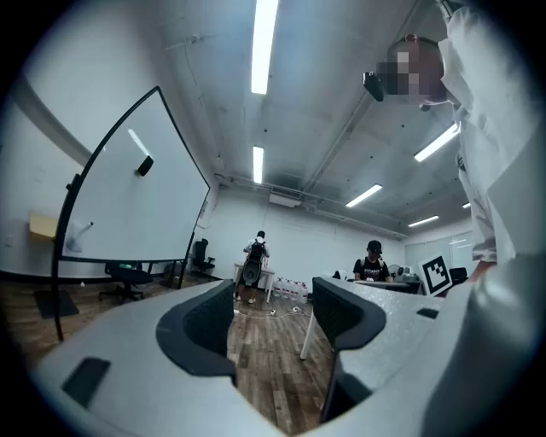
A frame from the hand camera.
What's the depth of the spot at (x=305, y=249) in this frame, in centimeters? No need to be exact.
423 centimeters

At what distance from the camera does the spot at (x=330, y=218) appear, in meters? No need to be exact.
4.65 meters

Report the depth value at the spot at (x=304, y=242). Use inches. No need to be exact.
169 inches

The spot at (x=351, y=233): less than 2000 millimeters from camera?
no

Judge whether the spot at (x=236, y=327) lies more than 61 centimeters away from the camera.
yes

